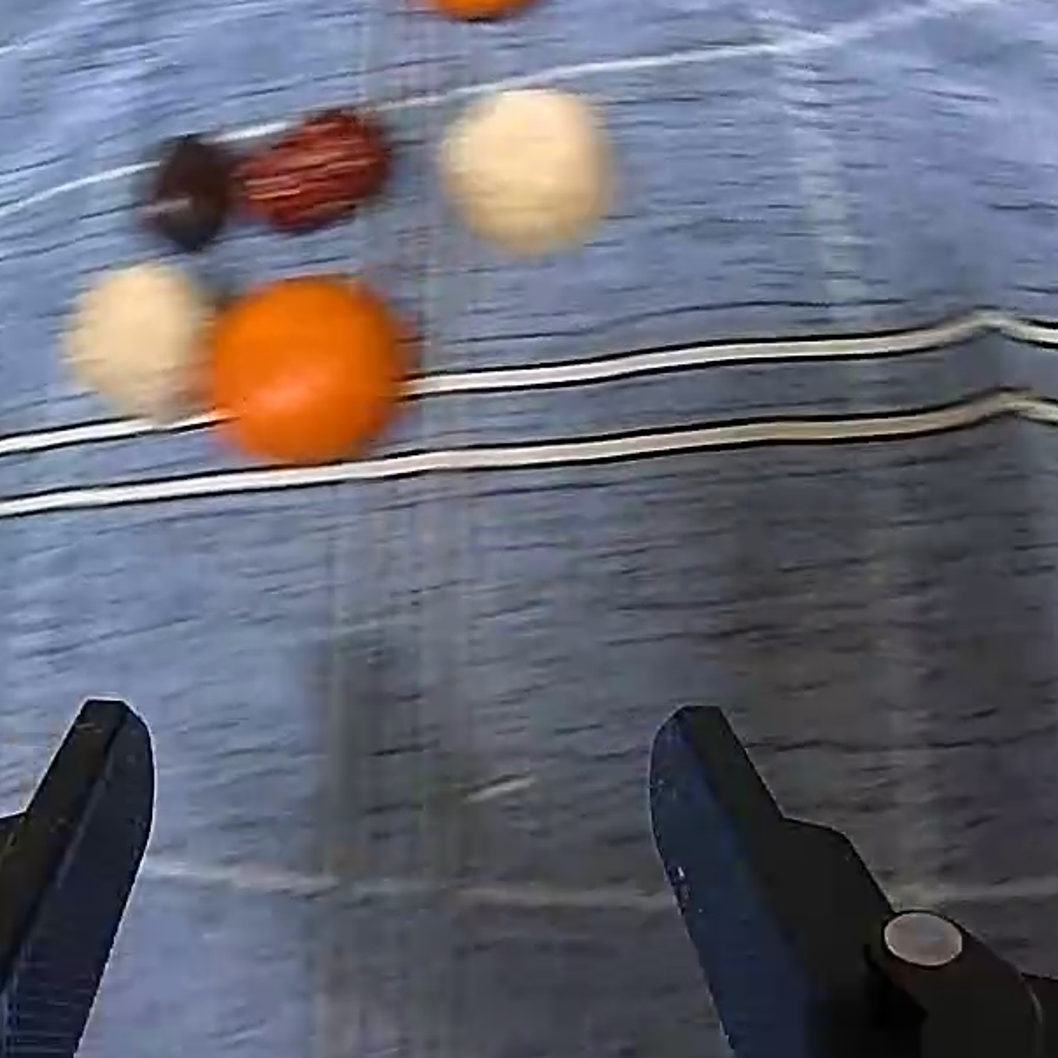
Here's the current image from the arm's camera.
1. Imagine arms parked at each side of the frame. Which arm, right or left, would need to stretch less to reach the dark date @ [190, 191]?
left
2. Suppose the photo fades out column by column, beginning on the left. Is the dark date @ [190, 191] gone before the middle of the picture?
yes
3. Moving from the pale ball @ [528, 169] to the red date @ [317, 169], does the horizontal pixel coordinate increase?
no
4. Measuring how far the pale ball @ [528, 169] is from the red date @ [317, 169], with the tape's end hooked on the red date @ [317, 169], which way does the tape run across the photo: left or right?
right
